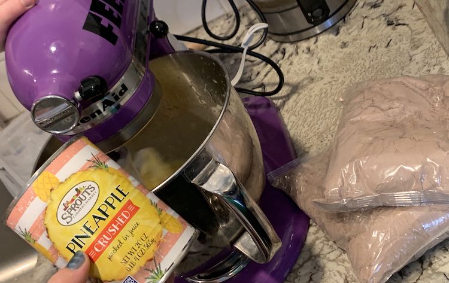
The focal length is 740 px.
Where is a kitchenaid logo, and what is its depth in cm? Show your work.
Pixel: (104, 105)
Edge pixels: (76, 125), (127, 90)
Size in the image = √((127 − 76)² + (125 − 90)²) = 62 px
True size ≈ 7.1 cm
Distance from the camera = focal length × true size / size in the image = 740 × 7.1 / 62 = 84.7 cm
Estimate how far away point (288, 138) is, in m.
1.112
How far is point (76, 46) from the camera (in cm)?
79.9
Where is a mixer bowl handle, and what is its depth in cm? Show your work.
Pixel: (239, 206)
Edge pixels: (200, 159), (273, 255)
Size in the image = √((273 − 200)² + (255 − 159)²) = 121 px
True size ≈ 13.4 cm
Distance from the camera = focal length × true size / size in the image = 740 × 13.4 / 121 = 82.0 cm
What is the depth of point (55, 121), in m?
0.807
